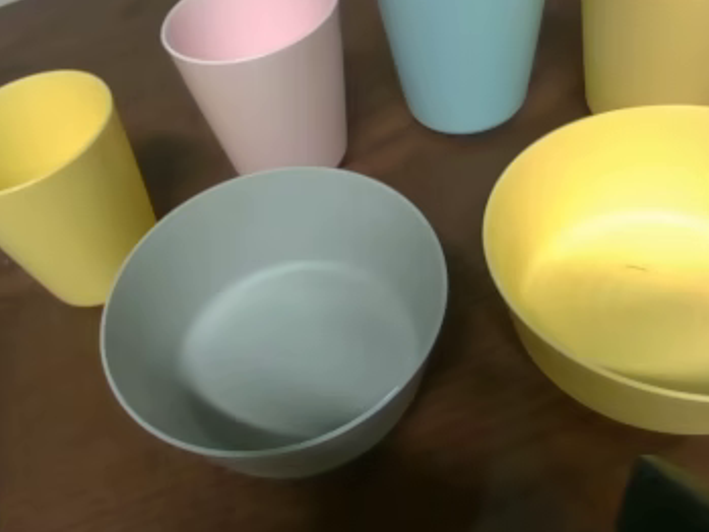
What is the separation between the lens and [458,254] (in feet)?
0.91

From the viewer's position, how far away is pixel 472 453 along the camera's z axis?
0.22 metres

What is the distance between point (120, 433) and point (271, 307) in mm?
77

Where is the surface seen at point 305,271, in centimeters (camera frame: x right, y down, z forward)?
(-2.1, 0.2, 27.9)

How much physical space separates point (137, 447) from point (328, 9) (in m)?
0.19

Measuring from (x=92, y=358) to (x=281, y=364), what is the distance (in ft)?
0.28

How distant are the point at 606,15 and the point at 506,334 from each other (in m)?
0.13

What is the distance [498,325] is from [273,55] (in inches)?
5.21

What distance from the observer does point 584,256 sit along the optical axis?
264mm

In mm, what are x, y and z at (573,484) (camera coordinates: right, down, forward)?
(68, 68, 211)

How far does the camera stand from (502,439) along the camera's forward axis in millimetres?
223

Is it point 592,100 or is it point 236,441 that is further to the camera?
point 592,100

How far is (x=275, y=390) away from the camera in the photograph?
0.25 meters

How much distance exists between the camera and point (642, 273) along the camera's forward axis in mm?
256

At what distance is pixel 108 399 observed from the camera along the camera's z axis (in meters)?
0.26

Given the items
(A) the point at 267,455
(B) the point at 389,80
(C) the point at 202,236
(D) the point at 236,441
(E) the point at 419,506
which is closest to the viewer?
(A) the point at 267,455

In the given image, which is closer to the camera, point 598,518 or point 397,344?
point 598,518

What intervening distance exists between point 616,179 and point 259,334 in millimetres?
151

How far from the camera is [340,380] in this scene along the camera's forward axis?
246mm

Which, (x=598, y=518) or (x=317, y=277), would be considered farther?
(x=317, y=277)

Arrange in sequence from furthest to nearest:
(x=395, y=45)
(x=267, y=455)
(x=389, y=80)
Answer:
(x=389, y=80) > (x=395, y=45) > (x=267, y=455)

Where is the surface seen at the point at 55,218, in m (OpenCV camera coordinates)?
(-0.113, -0.018, 0.239)

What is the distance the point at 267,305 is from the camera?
0.27 meters
